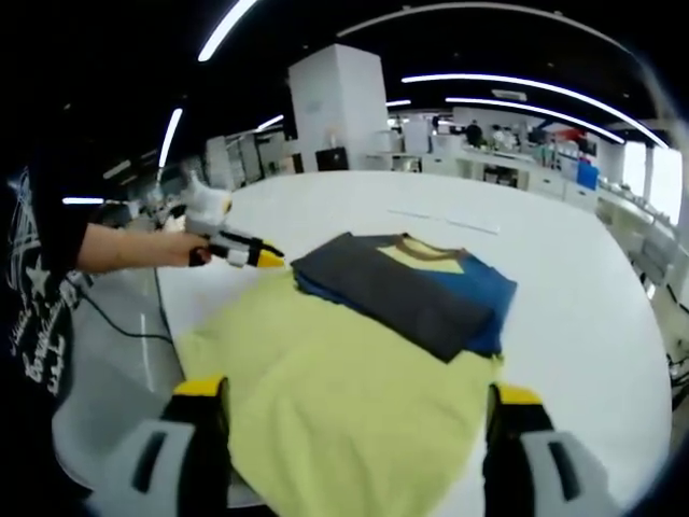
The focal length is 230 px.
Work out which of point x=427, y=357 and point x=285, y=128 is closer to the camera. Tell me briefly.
Between point x=427, y=357 and point x=285, y=128, the one closer to the camera is point x=427, y=357.

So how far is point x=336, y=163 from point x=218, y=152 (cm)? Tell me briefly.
The straight-line distance between point x=336, y=163 and point x=218, y=152 is 395.0 cm.

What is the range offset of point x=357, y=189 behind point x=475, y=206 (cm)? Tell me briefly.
Point x=357, y=189 is farther from the camera than point x=475, y=206 by 29.0 cm.

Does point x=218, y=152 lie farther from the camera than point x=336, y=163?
Yes.

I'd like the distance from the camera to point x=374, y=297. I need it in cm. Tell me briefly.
Looking through the camera, point x=374, y=297 is about 29.5 cm away.

